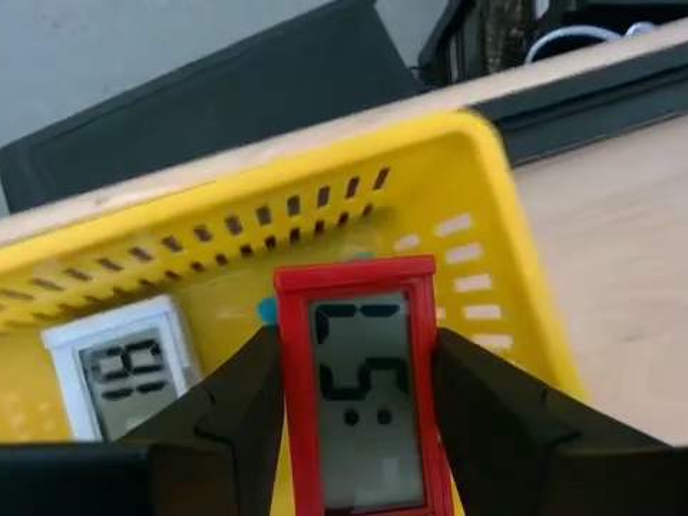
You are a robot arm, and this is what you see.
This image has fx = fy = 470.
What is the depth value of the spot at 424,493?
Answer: 9.4 centimeters
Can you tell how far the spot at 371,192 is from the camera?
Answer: 11.7 centimeters
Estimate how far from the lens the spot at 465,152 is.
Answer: 9.7 centimeters
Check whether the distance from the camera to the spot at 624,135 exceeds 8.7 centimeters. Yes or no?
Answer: yes
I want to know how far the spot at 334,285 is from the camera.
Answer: 9.3 centimeters
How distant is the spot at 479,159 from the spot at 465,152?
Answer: 0.4 centimeters
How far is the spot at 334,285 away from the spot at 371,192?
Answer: 3.3 centimeters
